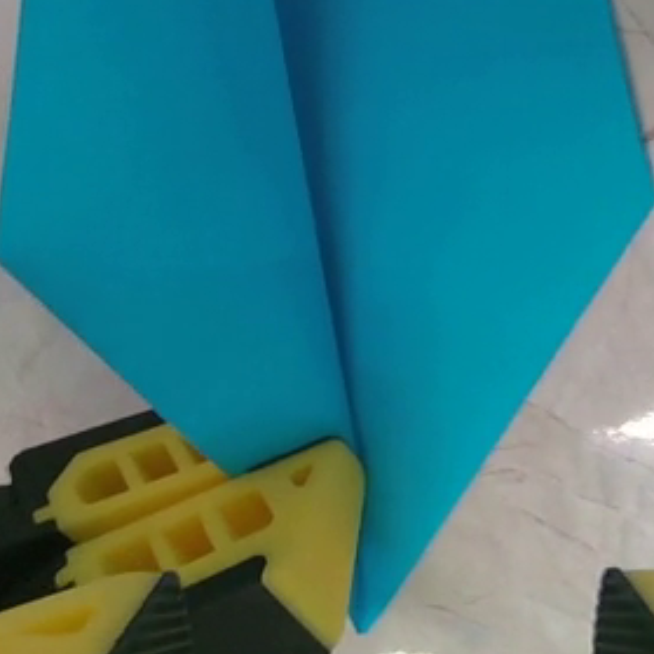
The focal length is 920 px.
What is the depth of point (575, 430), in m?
0.169
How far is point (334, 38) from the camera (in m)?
0.179
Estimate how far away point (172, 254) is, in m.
0.156
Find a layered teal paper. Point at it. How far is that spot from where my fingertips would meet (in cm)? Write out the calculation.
Where the fingertips would meet: at (390, 617), depth ≈ 9.3 cm
Layered teal paper: at (327, 179), depth ≈ 19.0 cm
Ahead = object depth - fingertip depth = 19.0 - 9.3 = 9.7 cm
Right of the fingertips ≈ -1.2 cm
Down from the fingertips ≈ -5.4 cm
Straight-line distance = √(ahead² + right² + down²) = √(9.7² + (-1.2)² + (-5.4)²) = 11.2 cm
